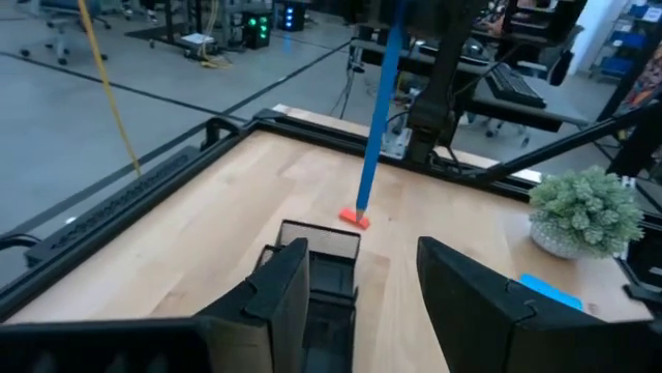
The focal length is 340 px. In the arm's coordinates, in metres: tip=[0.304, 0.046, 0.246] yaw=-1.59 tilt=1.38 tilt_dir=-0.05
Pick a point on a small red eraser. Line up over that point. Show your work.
Small red eraser: at (348, 216)
Where the gripper would land: below the picture
Offset right in the picture ≈ 0.053 m
Offset up in the picture ≈ 0.358 m
Picture right, in the arm's axes = (cos(yaw), sin(yaw)) = (cos(-1.59), sin(-1.59)) = (-0.019, -1.000)
Picture up, in the arm's axes = (-sin(yaw), cos(yaw)) = (1.000, -0.019)
Move = offset right · picture right + offset up · picture up = 0.053 · (-0.019, -1.000) + 0.358 · (1.000, -0.019) = (0.357, -0.060) m
Target = tip + move = (0.304, 0.046) + (0.357, -0.060) = (0.661, -0.014) m
Length of the move = √(0.357² + (-0.060)²) = 0.362 m
Lined up before the move (within 0.02 m)? 0.362 ≥ 0.02, so no
